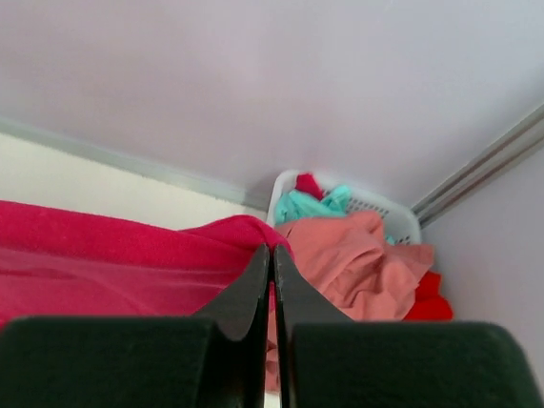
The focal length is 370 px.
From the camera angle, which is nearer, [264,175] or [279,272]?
[279,272]

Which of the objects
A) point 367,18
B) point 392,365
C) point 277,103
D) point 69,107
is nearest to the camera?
point 392,365

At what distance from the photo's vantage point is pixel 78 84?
20.87 inches

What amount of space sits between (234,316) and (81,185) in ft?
2.01

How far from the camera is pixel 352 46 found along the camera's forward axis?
1.375 feet

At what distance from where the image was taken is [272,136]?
0.56 m

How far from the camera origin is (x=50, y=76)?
0.52m

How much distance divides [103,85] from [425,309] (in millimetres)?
544

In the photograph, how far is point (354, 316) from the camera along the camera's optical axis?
471 millimetres

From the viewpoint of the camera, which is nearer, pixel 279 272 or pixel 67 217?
pixel 279 272

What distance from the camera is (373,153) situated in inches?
22.21

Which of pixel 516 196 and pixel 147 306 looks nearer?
pixel 147 306

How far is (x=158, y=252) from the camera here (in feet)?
0.52

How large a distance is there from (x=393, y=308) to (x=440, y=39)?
1.045 ft

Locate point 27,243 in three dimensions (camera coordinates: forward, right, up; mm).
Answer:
(157, -103, -17)

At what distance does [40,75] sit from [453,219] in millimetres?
652

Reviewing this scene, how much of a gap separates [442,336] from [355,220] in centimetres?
51.5

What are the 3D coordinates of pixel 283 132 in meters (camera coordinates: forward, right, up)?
(0.553, 0.017, 0.106)

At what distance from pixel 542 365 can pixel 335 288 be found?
230mm

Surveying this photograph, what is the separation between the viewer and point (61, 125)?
2.009 ft

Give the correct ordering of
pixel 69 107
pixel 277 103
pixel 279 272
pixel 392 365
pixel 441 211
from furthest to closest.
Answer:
pixel 441 211
pixel 69 107
pixel 277 103
pixel 279 272
pixel 392 365

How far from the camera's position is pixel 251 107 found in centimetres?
52.0

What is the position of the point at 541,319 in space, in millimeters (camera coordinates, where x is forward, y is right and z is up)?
(400, 296, -127)
